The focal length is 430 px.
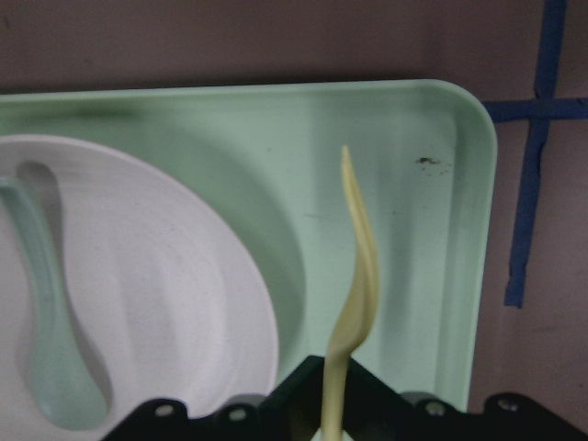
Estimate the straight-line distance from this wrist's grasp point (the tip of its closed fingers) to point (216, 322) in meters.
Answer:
0.08

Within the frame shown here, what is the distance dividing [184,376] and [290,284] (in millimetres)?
78

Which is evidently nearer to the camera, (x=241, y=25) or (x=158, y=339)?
(x=241, y=25)

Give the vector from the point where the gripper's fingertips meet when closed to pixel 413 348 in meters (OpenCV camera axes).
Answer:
(0.052, 0.011, 0.071)

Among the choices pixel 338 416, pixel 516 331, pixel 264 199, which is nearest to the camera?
pixel 338 416

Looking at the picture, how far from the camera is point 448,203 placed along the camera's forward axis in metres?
0.21

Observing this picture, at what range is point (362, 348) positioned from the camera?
231 mm

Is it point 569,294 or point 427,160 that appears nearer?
point 427,160

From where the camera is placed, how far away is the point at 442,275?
220mm

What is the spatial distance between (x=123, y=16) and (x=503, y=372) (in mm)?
263

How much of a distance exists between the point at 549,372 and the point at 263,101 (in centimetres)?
21.6

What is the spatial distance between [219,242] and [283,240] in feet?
0.11

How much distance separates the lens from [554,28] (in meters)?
0.19

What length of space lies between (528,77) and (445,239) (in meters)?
0.08

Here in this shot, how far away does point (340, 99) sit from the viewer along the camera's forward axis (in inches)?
7.64

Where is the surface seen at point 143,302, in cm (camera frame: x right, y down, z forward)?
(-7.7, 4.1, 21.7)

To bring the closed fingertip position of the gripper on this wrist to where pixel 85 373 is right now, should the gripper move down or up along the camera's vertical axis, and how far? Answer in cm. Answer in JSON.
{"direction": "down", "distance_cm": 2.3}

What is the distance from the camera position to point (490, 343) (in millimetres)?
233

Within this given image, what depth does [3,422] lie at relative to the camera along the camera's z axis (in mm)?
234

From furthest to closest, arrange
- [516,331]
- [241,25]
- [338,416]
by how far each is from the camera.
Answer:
[516,331]
[241,25]
[338,416]

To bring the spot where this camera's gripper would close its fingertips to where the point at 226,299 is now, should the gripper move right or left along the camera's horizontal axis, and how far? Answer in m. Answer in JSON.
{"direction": "left", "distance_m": 0.047}

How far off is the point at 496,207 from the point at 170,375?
19.1cm

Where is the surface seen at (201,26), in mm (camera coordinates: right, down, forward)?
(-41, -85, 184)

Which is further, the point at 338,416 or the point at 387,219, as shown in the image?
the point at 387,219

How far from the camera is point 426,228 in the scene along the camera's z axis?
0.21 m

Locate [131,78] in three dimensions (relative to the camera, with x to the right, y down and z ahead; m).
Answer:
(-0.073, -0.064, 0.190)

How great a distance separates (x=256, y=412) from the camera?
0.363 ft
